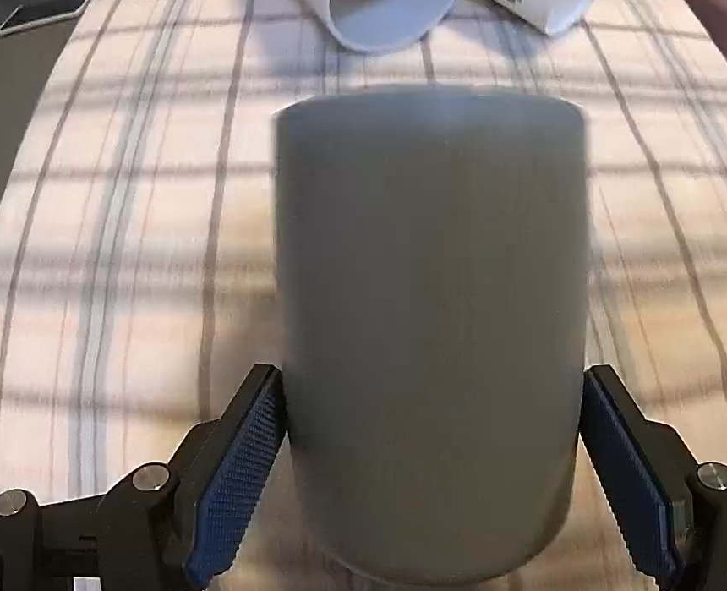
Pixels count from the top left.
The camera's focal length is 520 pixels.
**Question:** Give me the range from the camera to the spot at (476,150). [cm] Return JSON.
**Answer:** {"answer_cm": 8}

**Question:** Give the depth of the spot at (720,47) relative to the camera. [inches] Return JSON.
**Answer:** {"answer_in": 14}

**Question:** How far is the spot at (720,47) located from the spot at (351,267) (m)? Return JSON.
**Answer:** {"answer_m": 0.49}

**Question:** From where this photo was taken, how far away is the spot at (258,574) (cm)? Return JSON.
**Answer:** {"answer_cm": 14}

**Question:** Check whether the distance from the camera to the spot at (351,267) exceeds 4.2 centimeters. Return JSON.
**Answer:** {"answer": true}

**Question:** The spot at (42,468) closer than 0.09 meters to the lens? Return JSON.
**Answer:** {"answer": false}

